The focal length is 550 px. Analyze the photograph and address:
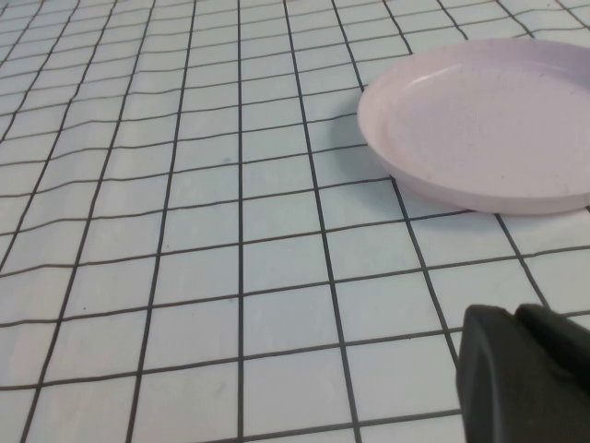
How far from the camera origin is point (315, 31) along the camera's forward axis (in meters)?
0.52

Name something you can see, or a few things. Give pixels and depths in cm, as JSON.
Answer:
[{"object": "pink plate", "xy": [479, 129], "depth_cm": 36.7}]

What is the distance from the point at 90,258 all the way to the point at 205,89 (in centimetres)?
19.4

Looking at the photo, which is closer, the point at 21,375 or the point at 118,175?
the point at 21,375

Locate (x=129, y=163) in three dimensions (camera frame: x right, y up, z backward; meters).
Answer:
(-0.116, 0.047, -0.401)

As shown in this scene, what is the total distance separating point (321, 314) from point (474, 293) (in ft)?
0.25

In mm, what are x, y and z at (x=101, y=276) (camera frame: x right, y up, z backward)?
(-109, -27, -321)

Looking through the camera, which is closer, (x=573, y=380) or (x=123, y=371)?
(x=573, y=380)

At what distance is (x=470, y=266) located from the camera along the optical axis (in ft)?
0.94

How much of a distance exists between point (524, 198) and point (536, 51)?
174 millimetres

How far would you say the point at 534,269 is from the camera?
0.28 metres

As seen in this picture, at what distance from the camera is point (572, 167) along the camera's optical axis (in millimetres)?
327

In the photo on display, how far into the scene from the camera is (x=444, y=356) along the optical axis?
0.25 metres

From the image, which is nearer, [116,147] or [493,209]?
[493,209]

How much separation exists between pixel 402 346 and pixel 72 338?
0.551 feet

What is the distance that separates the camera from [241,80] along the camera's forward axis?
0.47m

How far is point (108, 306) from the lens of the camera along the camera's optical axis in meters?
0.30

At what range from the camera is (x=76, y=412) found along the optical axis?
0.26m
